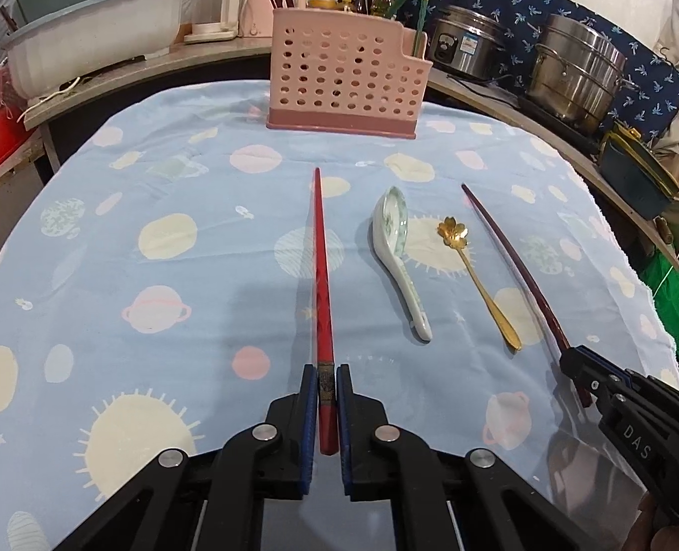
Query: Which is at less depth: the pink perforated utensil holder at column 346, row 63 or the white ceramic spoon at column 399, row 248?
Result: Closer: the white ceramic spoon
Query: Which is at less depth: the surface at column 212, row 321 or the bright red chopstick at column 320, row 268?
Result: Closer: the surface at column 212, row 321
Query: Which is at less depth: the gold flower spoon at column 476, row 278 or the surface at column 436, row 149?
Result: Closer: the gold flower spoon at column 476, row 278
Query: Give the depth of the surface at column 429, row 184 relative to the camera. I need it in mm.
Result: 287 millimeters or so.
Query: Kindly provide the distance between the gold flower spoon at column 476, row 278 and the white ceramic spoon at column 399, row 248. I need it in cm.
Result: Straight line: 6.3 centimeters.
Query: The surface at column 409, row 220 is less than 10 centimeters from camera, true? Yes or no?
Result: no
